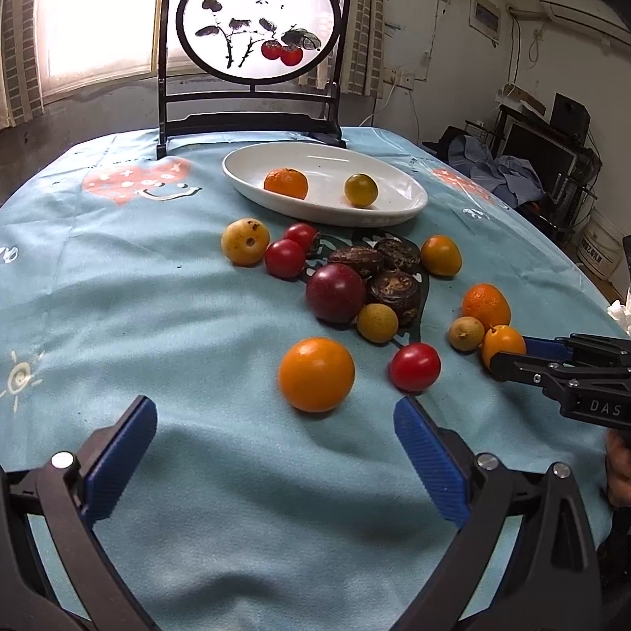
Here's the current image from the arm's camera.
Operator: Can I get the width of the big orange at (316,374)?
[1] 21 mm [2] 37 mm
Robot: 2
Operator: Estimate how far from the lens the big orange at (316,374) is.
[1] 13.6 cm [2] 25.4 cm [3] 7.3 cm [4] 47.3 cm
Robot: 1
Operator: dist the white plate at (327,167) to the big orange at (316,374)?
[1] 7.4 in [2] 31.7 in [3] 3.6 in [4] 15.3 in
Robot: 4
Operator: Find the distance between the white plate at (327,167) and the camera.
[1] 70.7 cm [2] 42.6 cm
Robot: 2
